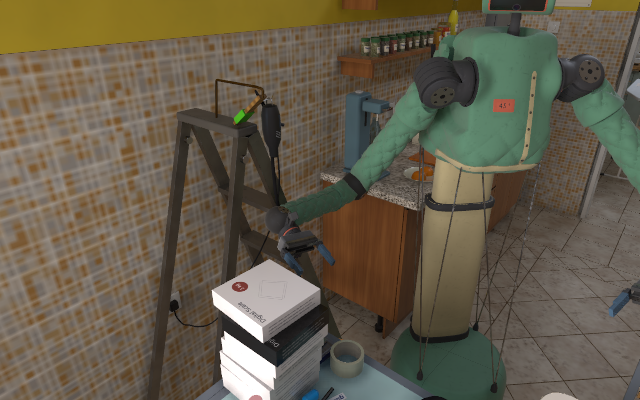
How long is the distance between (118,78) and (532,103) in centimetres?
130.9

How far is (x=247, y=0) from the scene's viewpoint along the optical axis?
64.14 inches

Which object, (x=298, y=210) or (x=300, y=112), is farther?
(x=300, y=112)

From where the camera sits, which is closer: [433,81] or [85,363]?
[433,81]

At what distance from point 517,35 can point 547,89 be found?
19.7 cm

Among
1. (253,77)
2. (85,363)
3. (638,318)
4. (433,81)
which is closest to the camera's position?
(433,81)

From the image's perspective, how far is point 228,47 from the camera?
1.624 metres

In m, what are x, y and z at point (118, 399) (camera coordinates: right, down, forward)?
(-0.789, 0.781, 1.696)

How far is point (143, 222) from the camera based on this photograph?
1.558 meters

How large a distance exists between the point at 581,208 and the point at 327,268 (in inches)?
101.18

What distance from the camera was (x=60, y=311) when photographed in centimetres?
141.6

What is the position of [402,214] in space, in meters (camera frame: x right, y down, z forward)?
(0.390, 0.069, 2.048)

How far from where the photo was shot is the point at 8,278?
1.267 m

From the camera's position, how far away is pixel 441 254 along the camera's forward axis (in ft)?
6.174

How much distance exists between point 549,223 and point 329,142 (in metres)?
2.354

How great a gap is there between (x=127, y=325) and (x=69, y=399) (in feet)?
0.985

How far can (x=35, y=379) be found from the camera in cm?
141.6

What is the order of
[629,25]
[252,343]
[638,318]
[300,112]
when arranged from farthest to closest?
[629,25] → [638,318] → [300,112] → [252,343]

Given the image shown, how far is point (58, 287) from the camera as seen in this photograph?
138.8 cm

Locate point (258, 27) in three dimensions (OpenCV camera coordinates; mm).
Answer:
(-242, -679, 1704)

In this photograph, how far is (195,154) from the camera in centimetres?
164.7

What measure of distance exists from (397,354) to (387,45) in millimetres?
1493

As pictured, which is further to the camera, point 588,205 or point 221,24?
point 588,205
